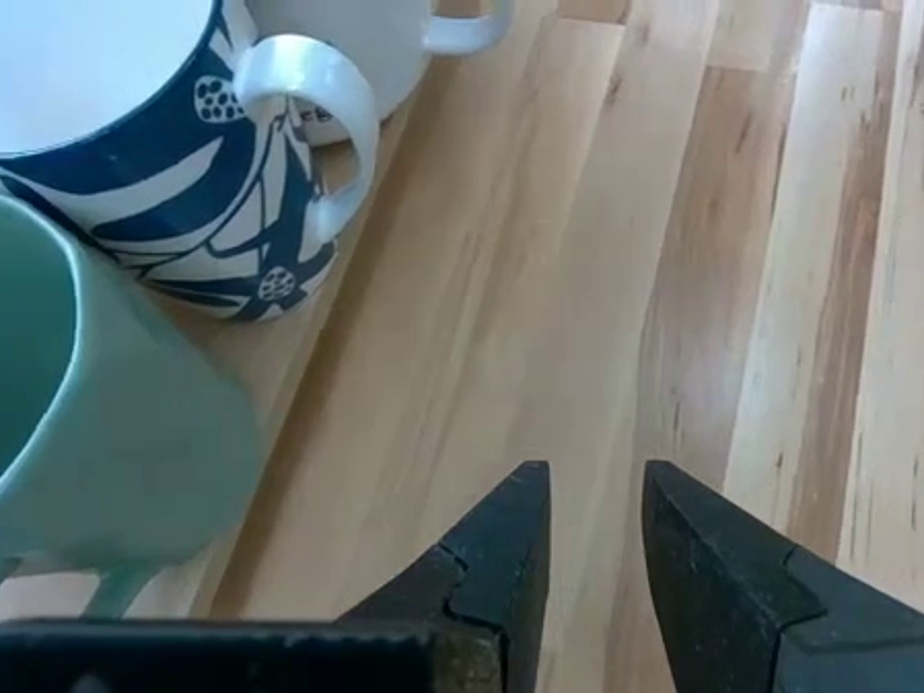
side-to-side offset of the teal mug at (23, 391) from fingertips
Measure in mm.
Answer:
171 mm left
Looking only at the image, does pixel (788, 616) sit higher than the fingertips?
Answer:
no
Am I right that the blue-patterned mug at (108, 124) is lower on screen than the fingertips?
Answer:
no
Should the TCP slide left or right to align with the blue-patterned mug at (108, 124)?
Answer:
left
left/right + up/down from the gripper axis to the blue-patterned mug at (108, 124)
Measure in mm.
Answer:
109 mm left / 58 mm up
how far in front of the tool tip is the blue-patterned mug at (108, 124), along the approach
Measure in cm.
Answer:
6.3 cm
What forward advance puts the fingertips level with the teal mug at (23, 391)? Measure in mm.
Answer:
93 mm
